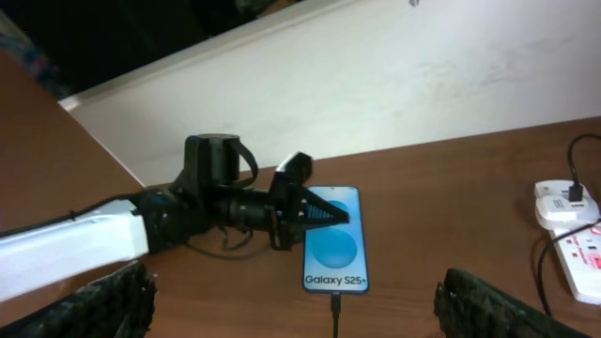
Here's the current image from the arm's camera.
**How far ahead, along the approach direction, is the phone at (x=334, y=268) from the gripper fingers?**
8.1 inches.

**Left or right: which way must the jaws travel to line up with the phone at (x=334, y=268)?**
Right.

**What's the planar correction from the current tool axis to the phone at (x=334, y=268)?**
Right: 1.7 inches, down: 7.3 inches.

